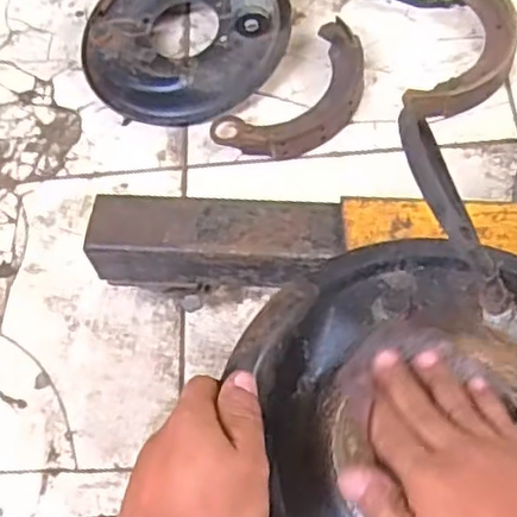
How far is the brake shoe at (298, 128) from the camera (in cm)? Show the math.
Edges: (219, 145), (351, 29)
Physical size across the view ≈ 21.6 cm
Size in the image = √((351 - 219)² + (145 - 29)²) = 176 px
Focal length ≈ 750 px
Depth = focal length × physical size / size in the image = 750 × 21.6 / 176 = 92.0 cm
